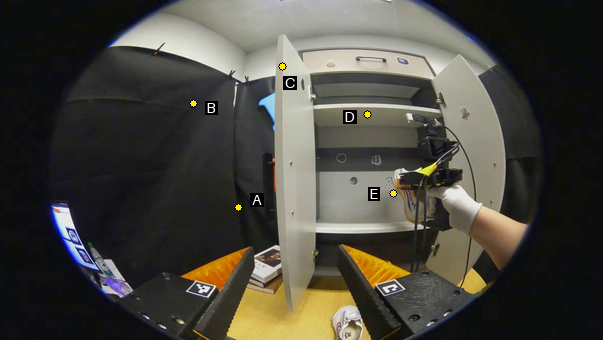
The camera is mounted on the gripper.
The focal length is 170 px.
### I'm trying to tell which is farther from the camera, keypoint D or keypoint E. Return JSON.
{"estimate": "keypoint E"}

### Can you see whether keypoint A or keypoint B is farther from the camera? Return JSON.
{"estimate": "keypoint A"}

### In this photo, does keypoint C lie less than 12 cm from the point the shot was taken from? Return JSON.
{"estimate": false}

